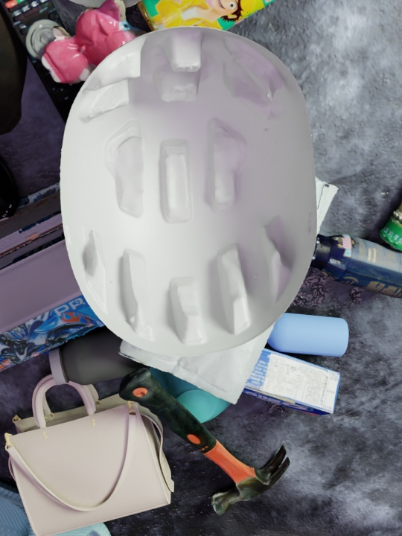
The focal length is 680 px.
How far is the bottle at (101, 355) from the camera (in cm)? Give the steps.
Endpoints: (51, 371), (121, 340)
Actual size ≈ 9.1 cm
Size in the image = √((121 - 51)² + (371 - 340)²) = 77 px
Depth = focal length · actual size / size in the image = 680 · 9.1 / 77 = 80.4 cm
